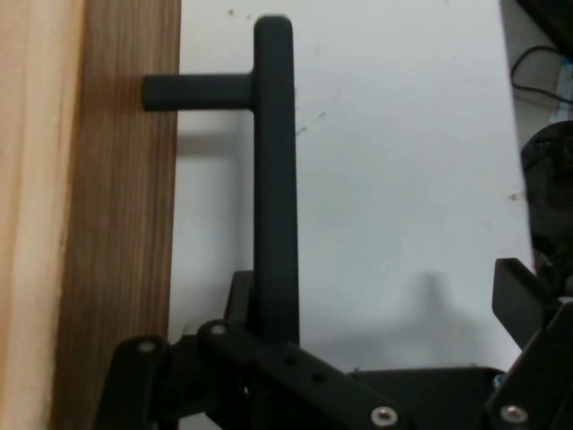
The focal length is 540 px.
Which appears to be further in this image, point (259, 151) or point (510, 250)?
point (510, 250)

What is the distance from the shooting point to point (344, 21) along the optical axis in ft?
0.905

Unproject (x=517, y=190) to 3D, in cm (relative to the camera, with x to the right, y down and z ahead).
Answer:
(10.5, -1.1, 24.9)

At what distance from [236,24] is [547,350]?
0.727 ft

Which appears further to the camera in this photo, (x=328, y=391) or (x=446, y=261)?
(x=446, y=261)

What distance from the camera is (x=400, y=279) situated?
239 millimetres

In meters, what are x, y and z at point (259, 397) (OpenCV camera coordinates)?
(-0.006, 0.039, 0.114)

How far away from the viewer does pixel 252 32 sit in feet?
0.907

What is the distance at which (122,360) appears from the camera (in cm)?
12.1

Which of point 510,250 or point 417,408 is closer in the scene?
point 417,408

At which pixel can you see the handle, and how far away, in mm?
(275,179), 170 mm

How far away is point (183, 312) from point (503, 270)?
0.135 meters

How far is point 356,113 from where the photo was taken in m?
0.262

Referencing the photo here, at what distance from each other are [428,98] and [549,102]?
705 millimetres

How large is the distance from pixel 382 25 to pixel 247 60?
0.070m

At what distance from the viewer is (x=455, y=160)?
0.831 feet

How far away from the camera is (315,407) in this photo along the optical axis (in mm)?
99

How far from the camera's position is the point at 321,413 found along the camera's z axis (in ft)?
0.321
